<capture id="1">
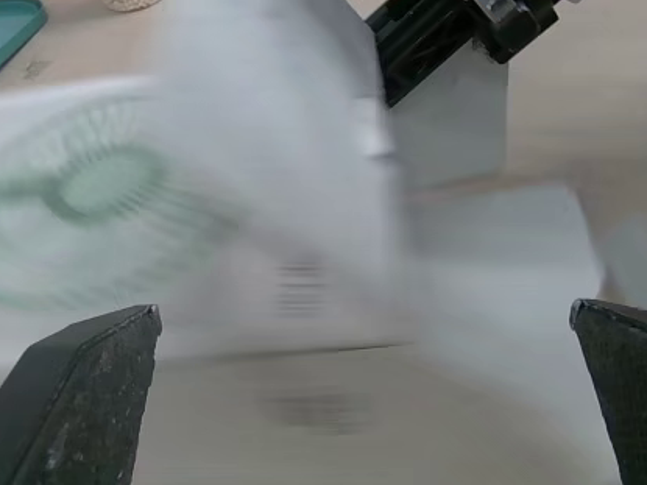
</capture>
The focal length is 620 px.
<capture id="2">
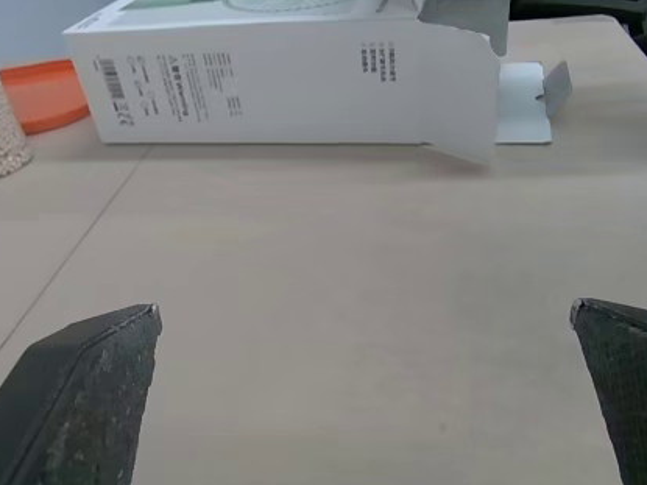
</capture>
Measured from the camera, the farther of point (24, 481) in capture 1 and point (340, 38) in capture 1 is point (340, 38) in capture 1.
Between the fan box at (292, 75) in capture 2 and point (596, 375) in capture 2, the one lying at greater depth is the fan box at (292, 75) in capture 2.
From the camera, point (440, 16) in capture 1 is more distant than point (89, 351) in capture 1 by 12.5 cm.
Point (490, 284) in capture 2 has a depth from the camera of 28.5 cm.
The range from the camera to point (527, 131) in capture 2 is 41.1 cm.
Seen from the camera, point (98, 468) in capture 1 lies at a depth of 7.2 cm.
